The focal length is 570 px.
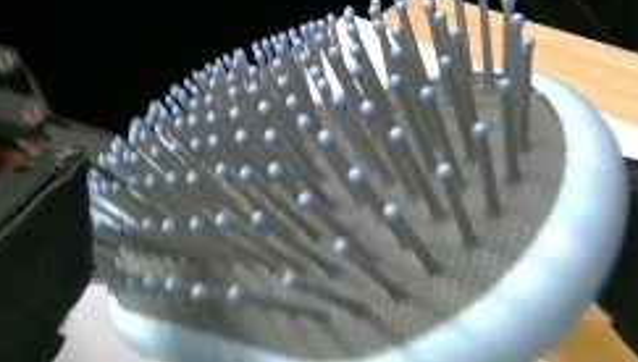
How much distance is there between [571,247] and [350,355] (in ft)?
0.111

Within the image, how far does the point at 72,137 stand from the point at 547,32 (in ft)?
1.537

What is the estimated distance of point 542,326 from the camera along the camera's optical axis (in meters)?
0.082

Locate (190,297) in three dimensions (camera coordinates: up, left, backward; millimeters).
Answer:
(-21, 24, -104)

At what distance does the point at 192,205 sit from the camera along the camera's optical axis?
0.115 meters

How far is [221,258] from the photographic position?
0.344 ft

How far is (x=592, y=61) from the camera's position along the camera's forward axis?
485 millimetres

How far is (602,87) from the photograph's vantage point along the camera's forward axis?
1.501 feet

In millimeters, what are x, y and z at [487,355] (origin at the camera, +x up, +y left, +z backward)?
(-23, -23, -81)

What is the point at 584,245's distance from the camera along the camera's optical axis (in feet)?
0.256

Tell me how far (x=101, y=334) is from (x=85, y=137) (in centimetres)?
24.9

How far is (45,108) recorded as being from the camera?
0.178 m

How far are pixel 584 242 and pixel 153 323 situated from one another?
0.248 ft

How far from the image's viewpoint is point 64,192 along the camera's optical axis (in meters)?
0.079

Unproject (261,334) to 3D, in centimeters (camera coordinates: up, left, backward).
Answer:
(-2.5, 1.0, -9.4)

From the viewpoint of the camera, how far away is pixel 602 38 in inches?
54.68

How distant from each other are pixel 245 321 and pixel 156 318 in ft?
0.074
